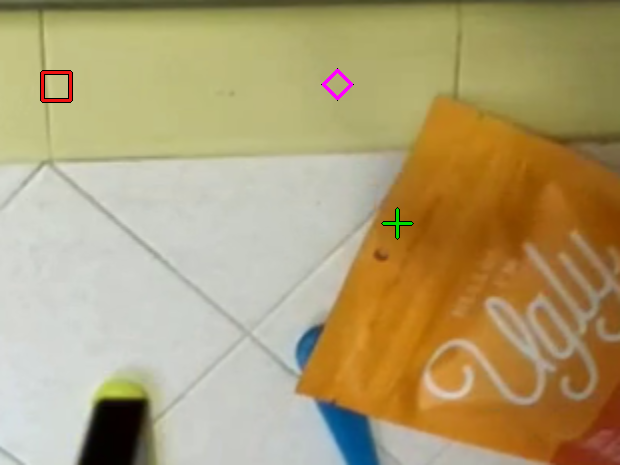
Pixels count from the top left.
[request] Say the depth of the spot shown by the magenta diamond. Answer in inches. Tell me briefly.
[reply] Close to 16.8 inches.
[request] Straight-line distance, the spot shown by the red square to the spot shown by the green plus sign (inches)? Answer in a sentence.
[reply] The distance is about 5.5 inches.
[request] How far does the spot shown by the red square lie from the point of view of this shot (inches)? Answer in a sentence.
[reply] It's roughly 16.0 inches from the lens.
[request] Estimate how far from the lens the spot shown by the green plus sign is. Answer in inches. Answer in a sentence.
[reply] It's roughly 17.5 inches from the lens.
